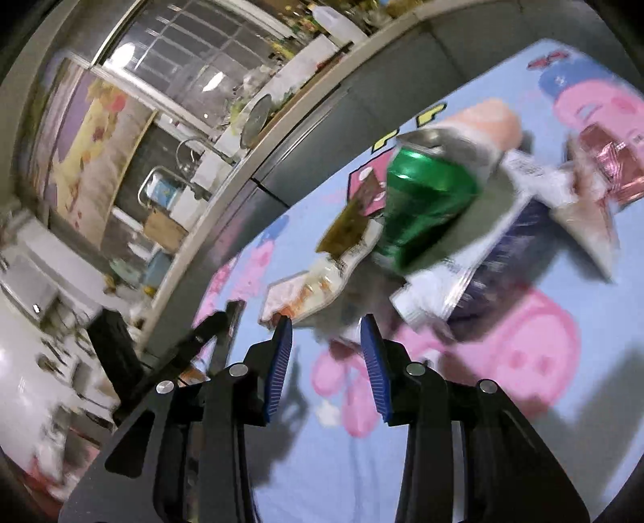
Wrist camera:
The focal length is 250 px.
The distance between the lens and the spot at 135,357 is 0.202 metres.
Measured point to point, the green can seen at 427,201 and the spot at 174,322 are 1.153 metres apart.
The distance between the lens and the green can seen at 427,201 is 0.111 metres.
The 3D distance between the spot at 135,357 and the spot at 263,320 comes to 0.171 metres.
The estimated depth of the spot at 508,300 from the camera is 0.128 metres.
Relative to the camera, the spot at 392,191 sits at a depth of 0.118 metres.
